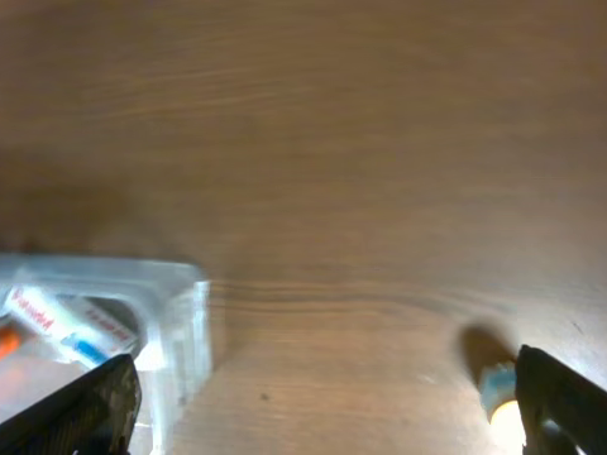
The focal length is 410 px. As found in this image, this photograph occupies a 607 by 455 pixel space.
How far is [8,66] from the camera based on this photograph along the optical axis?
375 mm

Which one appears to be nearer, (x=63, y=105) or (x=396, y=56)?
(x=396, y=56)

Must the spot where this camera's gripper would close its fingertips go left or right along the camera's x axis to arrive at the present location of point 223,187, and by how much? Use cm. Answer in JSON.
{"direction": "left", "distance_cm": 6.9}

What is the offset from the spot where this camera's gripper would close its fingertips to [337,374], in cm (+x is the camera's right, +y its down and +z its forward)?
(2.8, 9.3, 26.0)

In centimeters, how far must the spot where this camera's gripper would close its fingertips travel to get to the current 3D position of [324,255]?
24.4

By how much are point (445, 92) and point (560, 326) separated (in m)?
0.20

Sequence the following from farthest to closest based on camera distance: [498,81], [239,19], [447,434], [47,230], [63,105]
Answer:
[47,230] → [63,105] → [447,434] → [239,19] → [498,81]

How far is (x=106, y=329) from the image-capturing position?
0.37 meters

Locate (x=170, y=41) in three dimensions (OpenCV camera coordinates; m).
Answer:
(-0.109, -0.152, 0.335)

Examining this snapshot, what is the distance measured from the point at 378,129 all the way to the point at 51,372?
41.0cm

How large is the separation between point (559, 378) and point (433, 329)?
0.27 m

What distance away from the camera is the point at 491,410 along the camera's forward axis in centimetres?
30.6

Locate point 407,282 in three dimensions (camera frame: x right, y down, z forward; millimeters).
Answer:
(83, 44, 326)

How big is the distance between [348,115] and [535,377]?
262mm

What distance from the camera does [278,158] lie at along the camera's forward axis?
13.06 inches

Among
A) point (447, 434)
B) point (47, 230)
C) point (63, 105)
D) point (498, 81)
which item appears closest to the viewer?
point (498, 81)

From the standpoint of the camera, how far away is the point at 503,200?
0.977 ft

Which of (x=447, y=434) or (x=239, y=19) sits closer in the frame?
(x=239, y=19)

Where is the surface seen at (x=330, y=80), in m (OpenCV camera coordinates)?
(0.021, -0.112, 0.311)

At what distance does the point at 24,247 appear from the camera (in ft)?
1.34

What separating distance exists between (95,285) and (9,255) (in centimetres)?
17.0

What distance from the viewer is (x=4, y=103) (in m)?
0.38

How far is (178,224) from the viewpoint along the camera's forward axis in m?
0.36

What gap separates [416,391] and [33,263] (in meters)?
0.38

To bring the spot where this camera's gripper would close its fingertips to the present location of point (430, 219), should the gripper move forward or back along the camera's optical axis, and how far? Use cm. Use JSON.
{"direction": "forward", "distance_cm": 21.8}

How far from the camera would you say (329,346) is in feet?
1.16

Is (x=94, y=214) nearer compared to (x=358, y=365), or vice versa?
(x=358, y=365)
